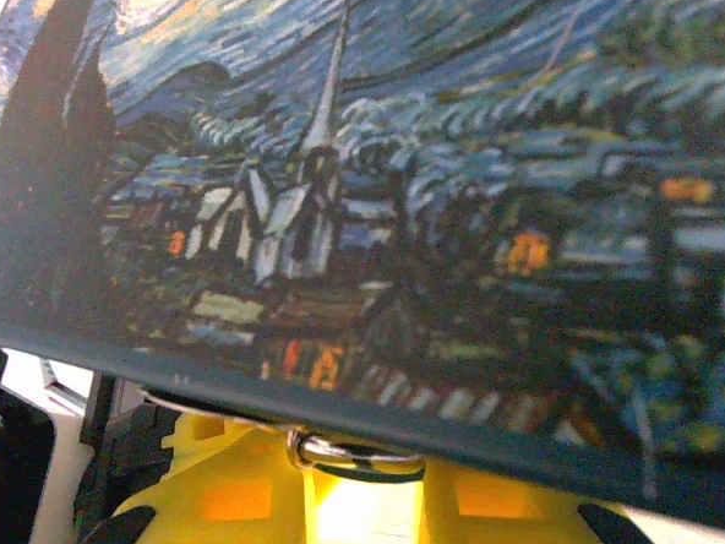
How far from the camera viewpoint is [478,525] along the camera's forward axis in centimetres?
5.9

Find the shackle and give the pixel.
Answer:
(361,456)

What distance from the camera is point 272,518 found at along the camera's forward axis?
2.37 inches

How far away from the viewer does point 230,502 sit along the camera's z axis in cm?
6.5

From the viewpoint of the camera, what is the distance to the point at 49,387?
0.615 metres

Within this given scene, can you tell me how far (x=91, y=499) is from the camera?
5.61 inches

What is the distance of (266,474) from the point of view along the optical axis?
7.1cm

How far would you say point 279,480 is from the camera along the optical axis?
2.77 inches

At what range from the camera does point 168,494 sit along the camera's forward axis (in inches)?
2.61

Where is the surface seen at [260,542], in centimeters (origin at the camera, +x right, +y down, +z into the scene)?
(-1.2, 3.3, 5.8)

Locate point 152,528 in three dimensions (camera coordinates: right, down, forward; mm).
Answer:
(-26, 32, 58)

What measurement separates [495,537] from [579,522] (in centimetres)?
1.1

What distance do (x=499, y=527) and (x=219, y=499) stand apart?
3.7cm

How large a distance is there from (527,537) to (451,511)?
10 mm
